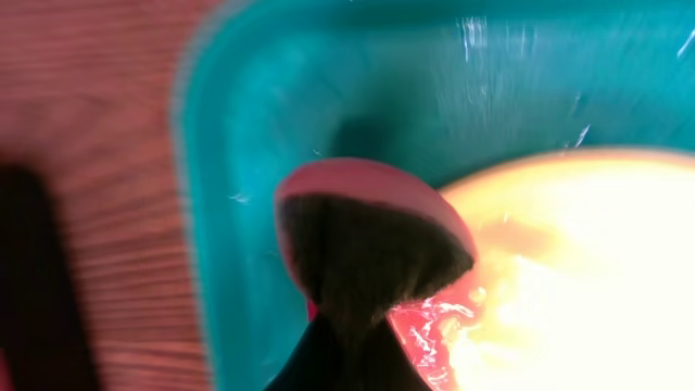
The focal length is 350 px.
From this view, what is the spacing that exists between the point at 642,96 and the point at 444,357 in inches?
4.54

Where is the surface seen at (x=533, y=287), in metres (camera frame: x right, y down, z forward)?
(0.067, 0.033, 0.126)

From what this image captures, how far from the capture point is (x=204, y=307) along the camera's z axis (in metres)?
0.154

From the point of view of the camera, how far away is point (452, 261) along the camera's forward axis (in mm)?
124

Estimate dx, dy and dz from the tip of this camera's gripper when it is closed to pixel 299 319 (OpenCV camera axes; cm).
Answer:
(-2.1, 2.1, 6.0)

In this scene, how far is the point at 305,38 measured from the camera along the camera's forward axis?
126mm

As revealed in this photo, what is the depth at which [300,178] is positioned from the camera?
129mm

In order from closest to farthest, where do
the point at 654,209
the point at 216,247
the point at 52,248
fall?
the point at 654,209
the point at 216,247
the point at 52,248

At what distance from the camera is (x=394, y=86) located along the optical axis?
127 mm

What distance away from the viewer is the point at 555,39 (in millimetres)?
116

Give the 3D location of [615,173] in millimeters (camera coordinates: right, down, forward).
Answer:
(88, -8, 115)

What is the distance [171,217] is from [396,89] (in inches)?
4.42

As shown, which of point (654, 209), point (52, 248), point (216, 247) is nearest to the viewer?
point (654, 209)

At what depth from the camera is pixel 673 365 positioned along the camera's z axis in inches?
4.96

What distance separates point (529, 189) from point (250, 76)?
108 mm

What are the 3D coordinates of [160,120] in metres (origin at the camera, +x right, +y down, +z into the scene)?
(-0.079, -0.032, 0.148)

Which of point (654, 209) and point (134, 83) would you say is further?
point (134, 83)

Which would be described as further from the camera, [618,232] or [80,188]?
[80,188]

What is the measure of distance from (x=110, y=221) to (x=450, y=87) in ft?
0.525

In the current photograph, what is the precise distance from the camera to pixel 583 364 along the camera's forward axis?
5.08 inches

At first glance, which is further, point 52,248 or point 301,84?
point 52,248

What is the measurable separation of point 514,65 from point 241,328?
153 millimetres

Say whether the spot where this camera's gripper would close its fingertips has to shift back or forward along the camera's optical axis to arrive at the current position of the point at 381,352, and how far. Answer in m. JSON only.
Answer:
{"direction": "back", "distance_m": 0.029}

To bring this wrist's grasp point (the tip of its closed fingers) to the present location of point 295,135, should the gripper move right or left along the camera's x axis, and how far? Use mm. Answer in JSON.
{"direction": "left", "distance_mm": 19}

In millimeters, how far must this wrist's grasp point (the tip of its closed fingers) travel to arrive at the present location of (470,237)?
57

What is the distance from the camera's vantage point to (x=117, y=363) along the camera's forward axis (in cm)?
18.2

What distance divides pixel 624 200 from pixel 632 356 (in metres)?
0.059
